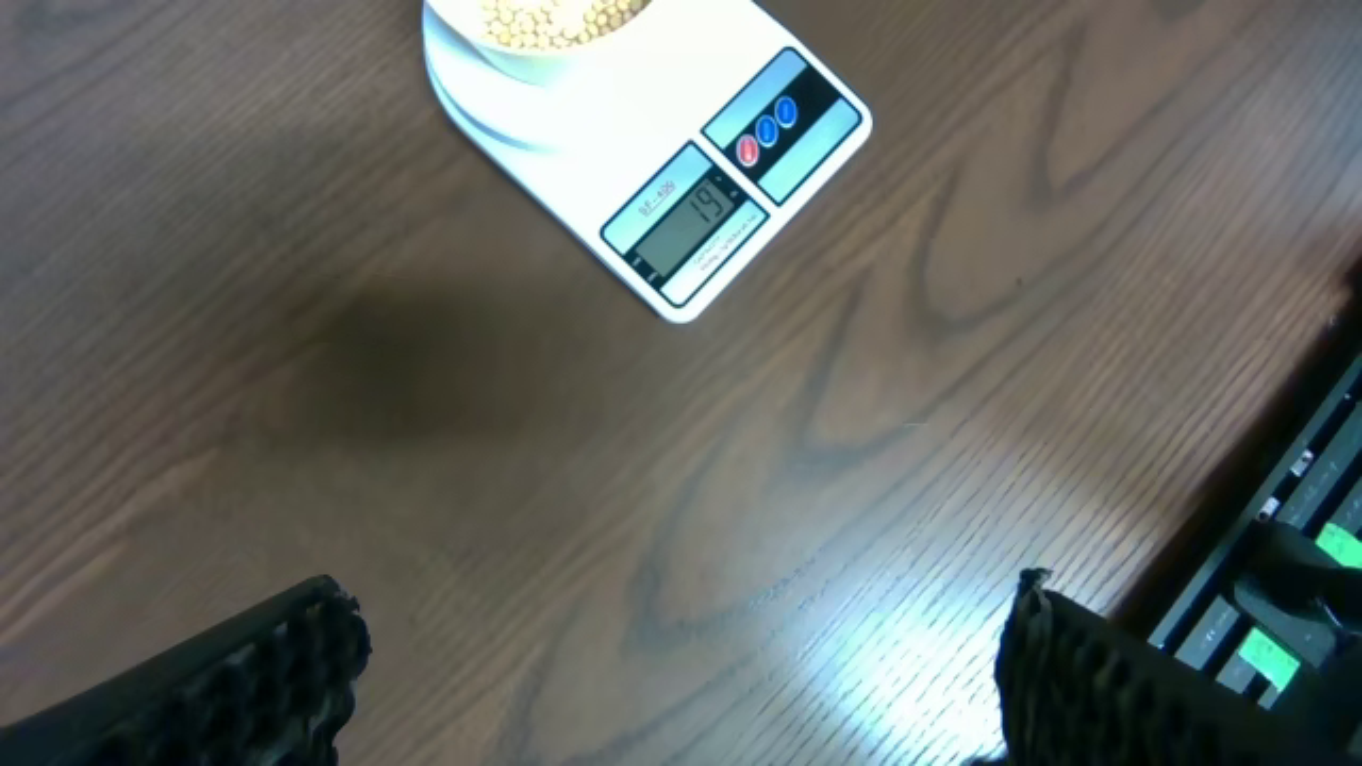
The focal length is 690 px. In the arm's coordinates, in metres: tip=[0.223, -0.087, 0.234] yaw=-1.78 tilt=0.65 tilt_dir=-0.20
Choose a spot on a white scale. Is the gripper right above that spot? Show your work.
White scale: pixel (677, 175)
Spot straight below the gripper: (686, 549)
Error right in the image ≈ -0.006 m
Error up in the image ≈ 0.180 m
Image right, in the arm's axes = (cos(yaw), sin(yaw)) = (cos(-1.78), sin(-1.78)) = (-0.208, -0.978)
Image up, in the arm's axes = (-sin(yaw), cos(yaw)) = (0.978, -0.208)
Move = error right × image right + error up × image up = -0.006 × (-0.208, -0.978) + 0.180 × (0.978, -0.208) = (0.177, -0.032) m
Target = tip + move = (0.223, -0.087) + (0.177, -0.032) = (0.400, -0.119) m
Length of the move = √(0.177² + (-0.032)²) = 0.180 m
Lined up (within 0.02 m)? 0.180 ≥ 0.02, so no
